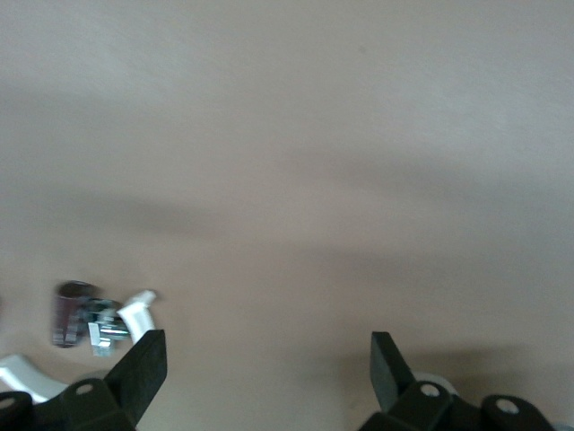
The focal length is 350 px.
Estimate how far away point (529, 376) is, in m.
0.405
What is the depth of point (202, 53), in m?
0.288
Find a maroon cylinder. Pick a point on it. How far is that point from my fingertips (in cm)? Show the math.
Where the fingertips would meet: at (268, 350), depth ≈ 16.4 cm
Maroon cylinder: at (73, 294), depth ≈ 33.6 cm
Ahead = object depth - fingertip depth = 33.6 - 16.4 = 17.2 cm
Right of the fingertips ≈ -20.1 cm
Down from the fingertips ≈ 1.0 cm
Straight-line distance = √(ahead² + right² + down²) = √(17.2² + (-20.1)² + 1.0²) = 26.5 cm
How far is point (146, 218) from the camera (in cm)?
33.1
